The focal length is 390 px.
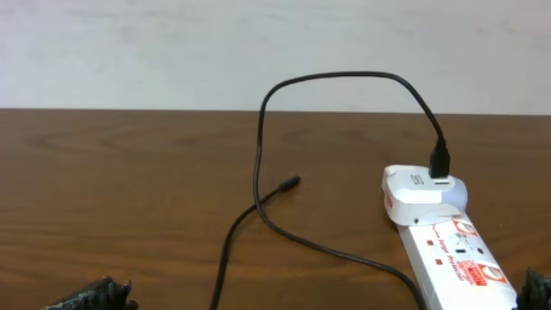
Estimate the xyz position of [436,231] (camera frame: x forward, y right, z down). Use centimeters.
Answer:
(31.9, 13.7, 6.5)

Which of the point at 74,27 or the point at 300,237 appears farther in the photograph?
the point at 74,27

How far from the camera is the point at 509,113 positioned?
59.7cm

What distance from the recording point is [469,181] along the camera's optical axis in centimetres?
43.3

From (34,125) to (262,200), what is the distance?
0.382 metres

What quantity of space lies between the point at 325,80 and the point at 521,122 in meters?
0.306

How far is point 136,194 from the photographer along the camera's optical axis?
17.08 inches

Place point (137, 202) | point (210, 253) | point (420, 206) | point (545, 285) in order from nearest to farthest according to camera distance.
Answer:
point (545, 285)
point (420, 206)
point (210, 253)
point (137, 202)

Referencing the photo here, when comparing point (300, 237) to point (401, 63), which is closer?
point (300, 237)

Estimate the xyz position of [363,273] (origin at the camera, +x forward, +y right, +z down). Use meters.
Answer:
(0.320, 0.074, 0.099)

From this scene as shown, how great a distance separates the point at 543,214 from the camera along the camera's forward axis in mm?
376

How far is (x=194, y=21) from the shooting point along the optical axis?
0.559 m

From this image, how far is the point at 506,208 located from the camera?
1.266ft

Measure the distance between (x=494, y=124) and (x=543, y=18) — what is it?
160 millimetres

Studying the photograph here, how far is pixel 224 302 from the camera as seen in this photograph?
0.303 m

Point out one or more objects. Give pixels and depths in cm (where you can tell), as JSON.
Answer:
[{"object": "socket", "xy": [455, 265], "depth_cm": 28.6}, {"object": "charger cable", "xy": [256, 199]}]

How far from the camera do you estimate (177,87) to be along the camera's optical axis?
60.6 centimetres

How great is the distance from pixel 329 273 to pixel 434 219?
101 mm
